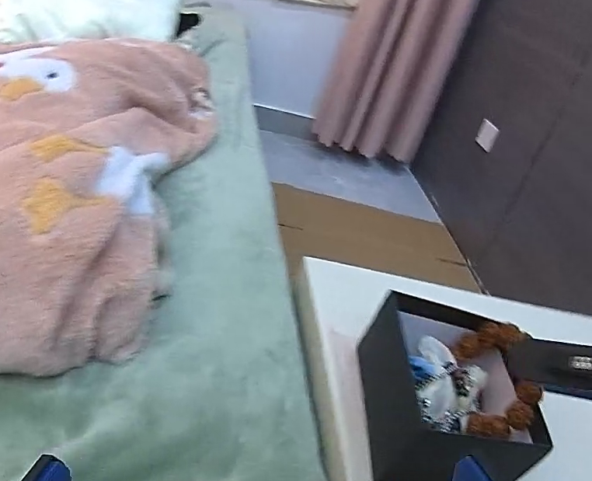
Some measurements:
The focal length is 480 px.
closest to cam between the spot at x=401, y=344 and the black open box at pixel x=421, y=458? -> The black open box at pixel x=421, y=458.
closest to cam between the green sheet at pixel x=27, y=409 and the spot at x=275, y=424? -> The green sheet at pixel x=27, y=409.
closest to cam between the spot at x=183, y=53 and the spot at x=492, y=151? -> The spot at x=183, y=53.
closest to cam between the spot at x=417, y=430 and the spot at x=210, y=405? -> The spot at x=417, y=430.
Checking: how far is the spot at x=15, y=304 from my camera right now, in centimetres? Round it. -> Around 23 cm.
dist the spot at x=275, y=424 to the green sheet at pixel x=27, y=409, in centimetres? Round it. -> Around 15 cm.
